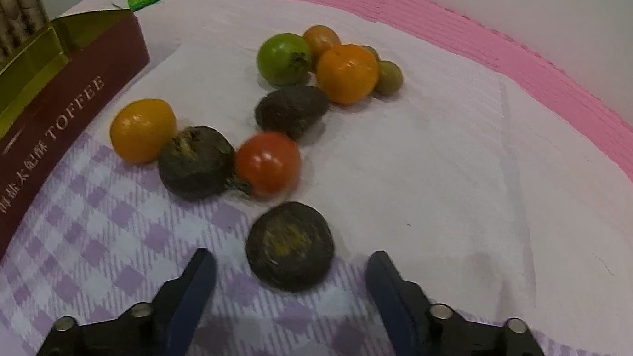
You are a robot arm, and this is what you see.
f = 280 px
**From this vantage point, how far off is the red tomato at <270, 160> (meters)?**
Close to 0.122 meters.

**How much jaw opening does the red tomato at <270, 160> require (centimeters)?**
Roughly 2.9 centimeters.

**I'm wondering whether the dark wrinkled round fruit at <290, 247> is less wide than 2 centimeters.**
no

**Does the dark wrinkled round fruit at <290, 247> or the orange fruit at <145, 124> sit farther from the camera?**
Farther: the orange fruit

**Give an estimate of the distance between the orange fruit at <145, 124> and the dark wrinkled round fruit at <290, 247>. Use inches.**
Best guess: 3.8 inches.

